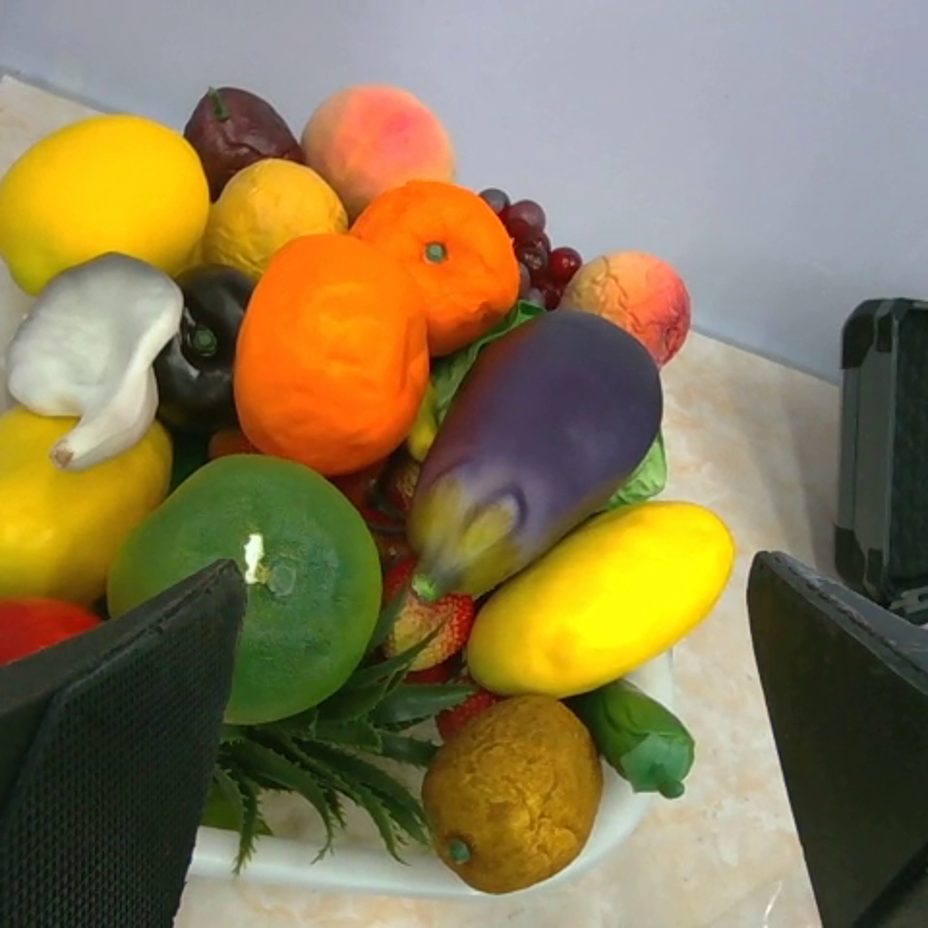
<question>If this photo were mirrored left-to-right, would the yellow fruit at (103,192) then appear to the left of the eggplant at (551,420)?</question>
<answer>no</answer>
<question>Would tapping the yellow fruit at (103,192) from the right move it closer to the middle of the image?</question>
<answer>no</answer>
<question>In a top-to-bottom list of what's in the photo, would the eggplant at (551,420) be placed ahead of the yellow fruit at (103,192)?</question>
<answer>no</answer>
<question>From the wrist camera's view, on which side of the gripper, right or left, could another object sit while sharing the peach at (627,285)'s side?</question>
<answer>right</answer>
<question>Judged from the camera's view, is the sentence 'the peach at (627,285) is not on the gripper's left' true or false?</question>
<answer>true</answer>
